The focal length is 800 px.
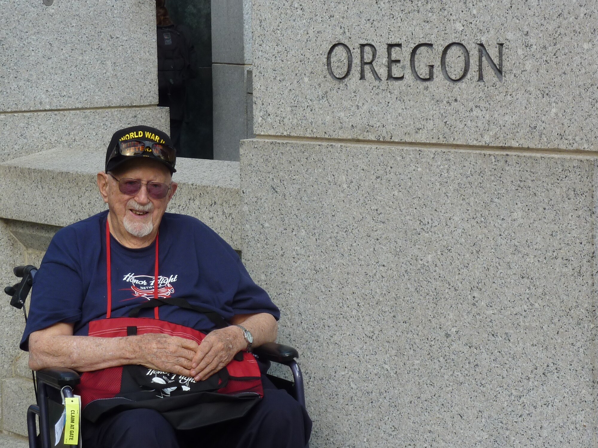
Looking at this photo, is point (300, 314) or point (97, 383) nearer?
point (97, 383)

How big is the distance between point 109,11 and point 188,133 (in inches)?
139

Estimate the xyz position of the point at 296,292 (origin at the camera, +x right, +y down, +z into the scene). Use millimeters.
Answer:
(-10, 283, 3275)

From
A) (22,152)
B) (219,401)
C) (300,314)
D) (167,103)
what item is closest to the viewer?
(219,401)

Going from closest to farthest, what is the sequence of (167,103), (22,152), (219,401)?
1. (219,401)
2. (22,152)
3. (167,103)

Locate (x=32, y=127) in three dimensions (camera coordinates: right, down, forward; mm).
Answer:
(-1521, -554, 4555)

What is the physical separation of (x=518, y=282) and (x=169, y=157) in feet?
4.25

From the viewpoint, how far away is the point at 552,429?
9.16 feet

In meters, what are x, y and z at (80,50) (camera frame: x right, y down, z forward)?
(-1.29, -1.02, 4.71)

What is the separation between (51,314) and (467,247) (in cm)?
145

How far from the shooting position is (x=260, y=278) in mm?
3357

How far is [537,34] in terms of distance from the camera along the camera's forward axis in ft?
8.61

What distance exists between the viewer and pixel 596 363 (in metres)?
2.68

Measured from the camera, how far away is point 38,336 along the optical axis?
2.63m

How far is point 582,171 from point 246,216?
1.39 m

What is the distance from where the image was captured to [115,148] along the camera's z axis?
8.98 ft

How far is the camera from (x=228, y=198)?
3.46 meters

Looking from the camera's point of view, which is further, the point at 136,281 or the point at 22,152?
the point at 22,152

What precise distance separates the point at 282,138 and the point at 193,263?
2.25 ft

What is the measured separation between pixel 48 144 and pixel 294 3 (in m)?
2.14

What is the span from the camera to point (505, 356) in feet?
9.30

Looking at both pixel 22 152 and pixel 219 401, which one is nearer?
pixel 219 401

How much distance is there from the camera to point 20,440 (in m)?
4.46
